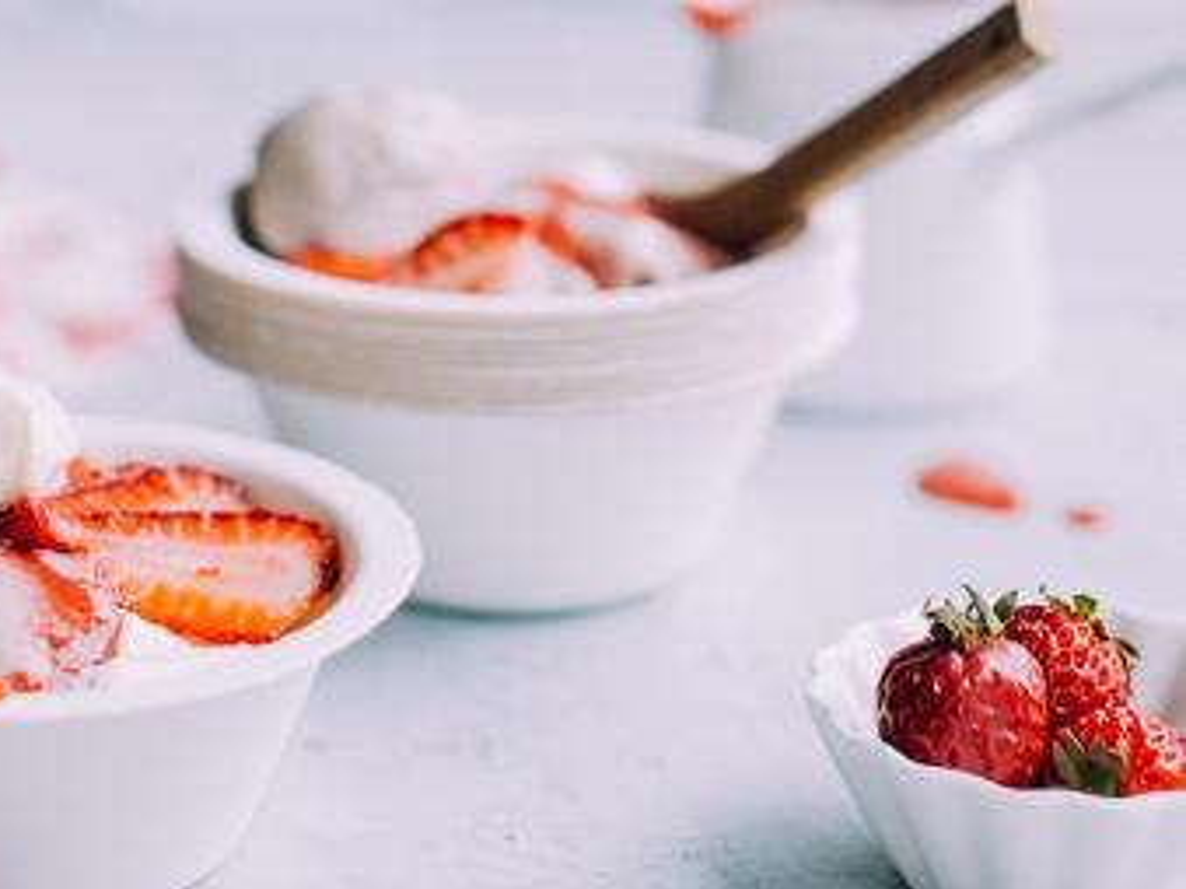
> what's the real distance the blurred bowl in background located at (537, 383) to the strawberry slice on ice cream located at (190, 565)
The real-world distance between the blurred bowl in background located at (537, 383) and the strawberry slice on ice cream located at (190, 565) is approximately 3.7 inches.
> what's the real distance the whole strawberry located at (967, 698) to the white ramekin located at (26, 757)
The real-world distance between the whole strawberry located at (967, 698) and the white ramekin located at (26, 757) is approximately 5.6 inches.
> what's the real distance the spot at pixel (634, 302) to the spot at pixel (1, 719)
The real-world distance between the spot at pixel (634, 302) and the spot at pixel (1, 719) is approximately 7.0 inches.
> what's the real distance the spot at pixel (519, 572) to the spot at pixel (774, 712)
The real-world distance between the spot at pixel (519, 572) and the spot at pixel (774, 712) is approximately 2.4 inches.
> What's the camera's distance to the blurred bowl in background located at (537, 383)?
The blurred bowl in background located at (537, 383) sits 26.2 inches from the camera.
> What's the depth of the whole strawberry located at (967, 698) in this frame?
By my estimate, the whole strawberry located at (967, 698) is 22.4 inches from the camera.
